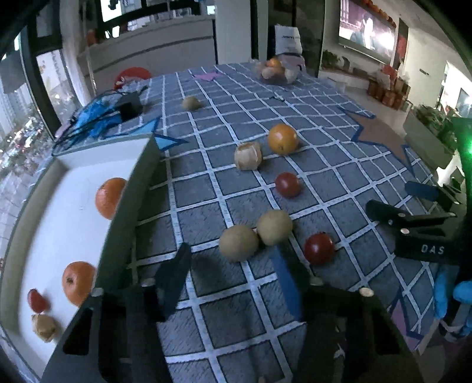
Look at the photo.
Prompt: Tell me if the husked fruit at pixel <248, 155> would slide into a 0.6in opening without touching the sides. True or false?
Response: False

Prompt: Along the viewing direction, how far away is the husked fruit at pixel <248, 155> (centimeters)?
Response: 16.5cm

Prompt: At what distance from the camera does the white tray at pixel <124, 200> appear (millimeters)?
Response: 125mm

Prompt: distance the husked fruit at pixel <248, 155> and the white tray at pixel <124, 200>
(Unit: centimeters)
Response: 11.5cm

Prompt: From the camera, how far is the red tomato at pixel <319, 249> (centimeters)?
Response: 11.2cm

